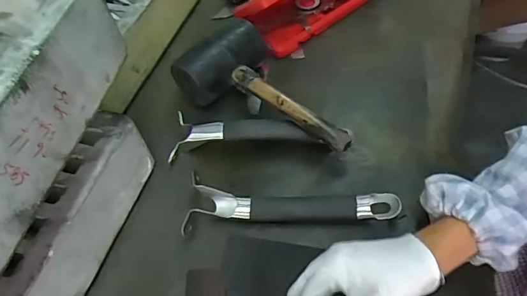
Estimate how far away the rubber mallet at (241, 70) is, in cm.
51.3
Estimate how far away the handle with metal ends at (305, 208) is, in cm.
44.2
